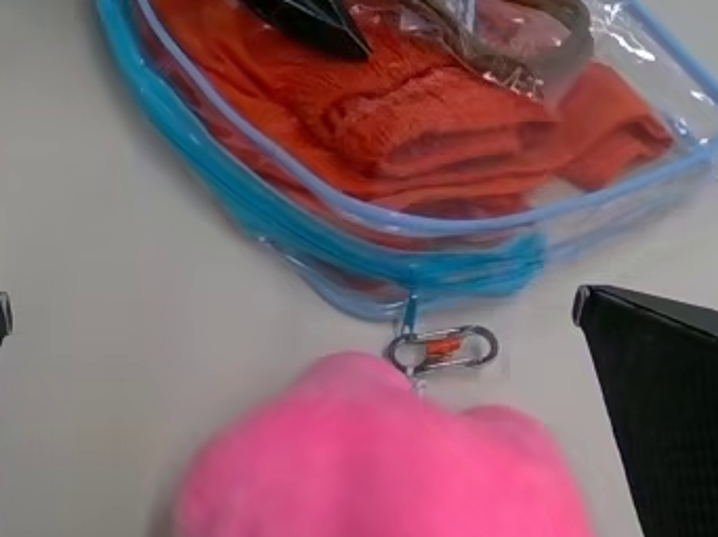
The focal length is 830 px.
Estimate depth: the cloth near (446, 120).
27.0cm
Is point (45, 45) at less than 23cm from the camera? Write 1 for yes and 0 for no.
0
Estimate depth: point (664, 384).
8.8cm
i need the depth for point (536, 78)
29.3cm
Which lies at a shorter distance from the camera: point (160, 428) or point (381, 466)?
point (381, 466)
Give an estimate of the distance between the cloth near (446, 120) and point (45, 45).
15.7cm
Report the point-to-point distance between point (229, 3) and point (381, 466).
19.3cm
Between point (536, 78) and point (664, 384), what's the distance?
22.2cm
